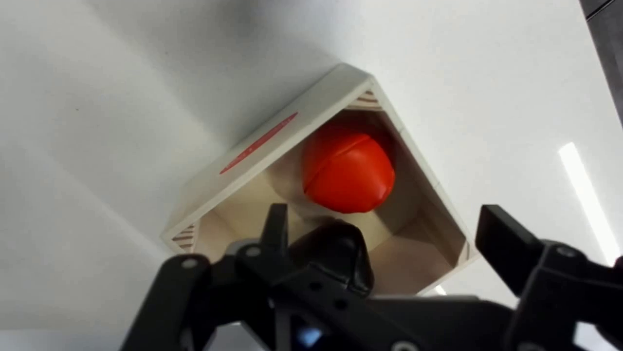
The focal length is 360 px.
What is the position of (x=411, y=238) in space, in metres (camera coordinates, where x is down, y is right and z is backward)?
(0.044, 0.070, -0.255)

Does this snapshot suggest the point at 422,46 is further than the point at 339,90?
Yes

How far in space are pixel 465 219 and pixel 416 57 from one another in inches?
5.15

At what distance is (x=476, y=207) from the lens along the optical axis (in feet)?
0.895

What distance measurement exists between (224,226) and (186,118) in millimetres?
75

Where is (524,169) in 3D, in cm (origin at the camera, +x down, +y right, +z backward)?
(-0.6, 15.6, -26.5)

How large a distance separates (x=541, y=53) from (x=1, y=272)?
0.386 metres

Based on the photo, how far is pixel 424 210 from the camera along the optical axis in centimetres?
25.2

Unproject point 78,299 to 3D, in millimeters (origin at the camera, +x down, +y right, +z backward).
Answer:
(88, -170, -258)

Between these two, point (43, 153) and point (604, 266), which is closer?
point (604, 266)

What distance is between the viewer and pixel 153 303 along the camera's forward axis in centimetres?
9.1

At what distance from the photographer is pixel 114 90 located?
0.206 meters

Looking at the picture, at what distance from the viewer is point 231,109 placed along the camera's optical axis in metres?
0.219

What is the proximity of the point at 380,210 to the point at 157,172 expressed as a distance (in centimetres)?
15.4

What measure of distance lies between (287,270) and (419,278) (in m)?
0.154

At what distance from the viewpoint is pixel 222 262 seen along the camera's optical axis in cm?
11.8

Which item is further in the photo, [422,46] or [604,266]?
[422,46]

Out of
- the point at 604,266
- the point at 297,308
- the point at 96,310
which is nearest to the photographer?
the point at 297,308

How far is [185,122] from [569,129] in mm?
265

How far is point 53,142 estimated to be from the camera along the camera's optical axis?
0.212m

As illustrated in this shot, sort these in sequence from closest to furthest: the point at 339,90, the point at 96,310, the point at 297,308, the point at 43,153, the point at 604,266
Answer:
the point at 297,308
the point at 604,266
the point at 339,90
the point at 43,153
the point at 96,310

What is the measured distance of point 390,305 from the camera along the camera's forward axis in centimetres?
9.3

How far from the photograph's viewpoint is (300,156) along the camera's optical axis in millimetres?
234
